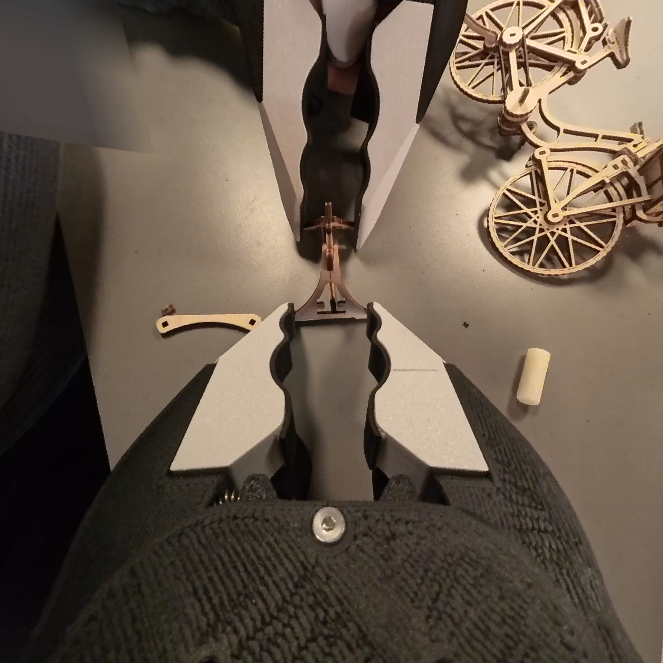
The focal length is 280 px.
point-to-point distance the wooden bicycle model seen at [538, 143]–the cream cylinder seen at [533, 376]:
136 millimeters
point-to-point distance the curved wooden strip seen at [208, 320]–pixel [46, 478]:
160 millimeters
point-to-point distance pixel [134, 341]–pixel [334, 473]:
127 millimeters
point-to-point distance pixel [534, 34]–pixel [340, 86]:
119 millimeters
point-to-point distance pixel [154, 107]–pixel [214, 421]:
247 millimeters
